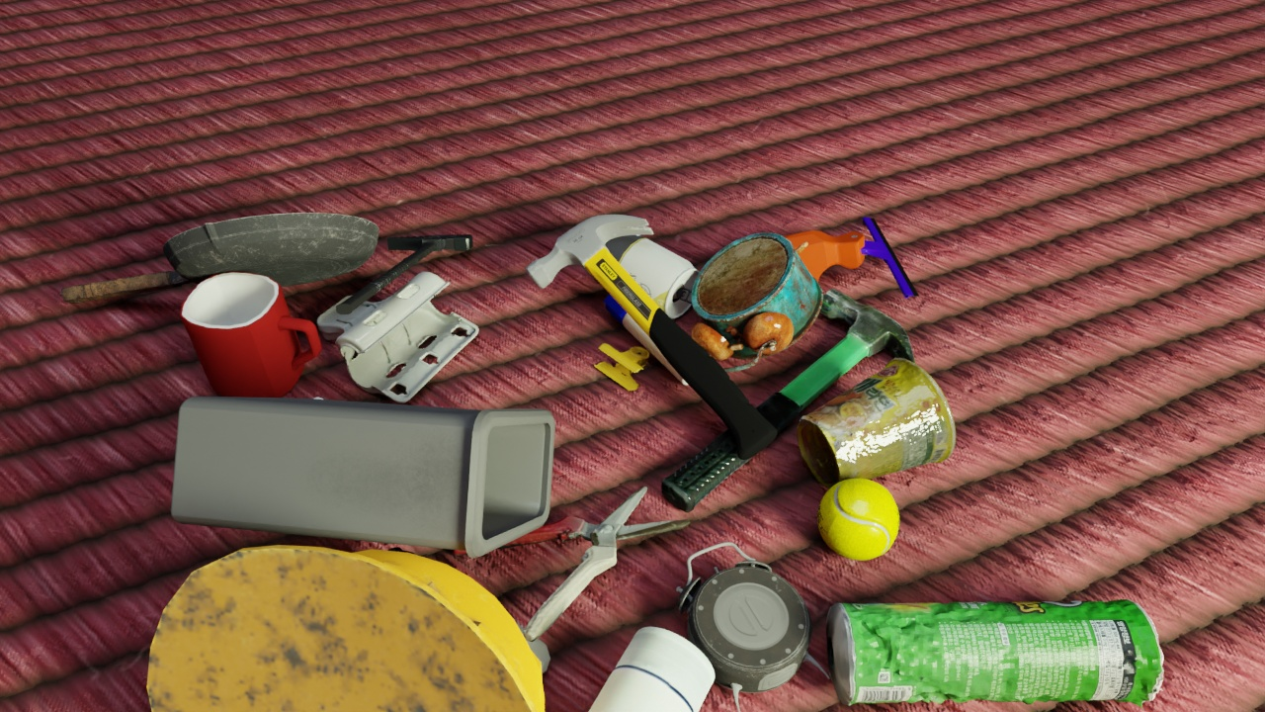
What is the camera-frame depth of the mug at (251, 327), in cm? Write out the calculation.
Edges: (187, 333), (318, 333)
Actual size parallel to the image plane ~ 12.3 cm
Apparent size = 318 - 187 = 131 px
Focal length ~ 910 px
Distance = focal length * actual size / apparent size = 910 * 12.3 / 131 = 85.4 cm
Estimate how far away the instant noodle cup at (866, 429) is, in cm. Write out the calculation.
Edges: (813, 475), (943, 392)
Actual size parallel to the image plane ~ 13.5 cm
Apparent size = sqrt((943 - 813)**2 + (475 - 392)**2) = 154 px
Distance = focal length * actual size / apparent size = 910 * 13.5 / 154 = 79.8 cm
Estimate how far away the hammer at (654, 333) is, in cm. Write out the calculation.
Edges: (555, 243), (776, 432)
Actual size parallel to the image plane ~ 27.9 cm
Apparent size = sqrt((776 - 555)**2 + (432 - 243)**2) = 291 px
Distance = focal length * actual size / apparent size = 910 * 27.9 / 291 = 87.2 cm
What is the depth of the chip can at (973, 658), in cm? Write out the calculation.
Edges: (826, 651), (1160, 649)
Actual size parallel to the image plane ~ 24.1 cm
Apparent size = sqrt((1160 - 826)**2 + (651 - 649)**2) = 334 px
Distance = focal length * actual size / apparent size = 910 * 24.1 / 334 = 65.7 cm
